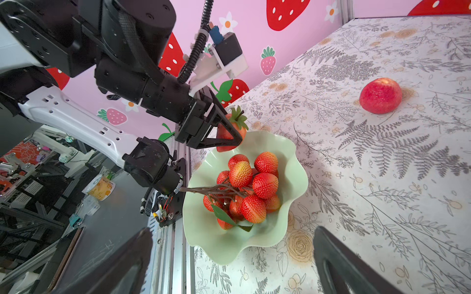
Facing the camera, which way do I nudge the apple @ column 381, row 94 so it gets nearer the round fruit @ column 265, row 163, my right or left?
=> Right.
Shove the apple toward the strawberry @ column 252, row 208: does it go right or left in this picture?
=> Left.
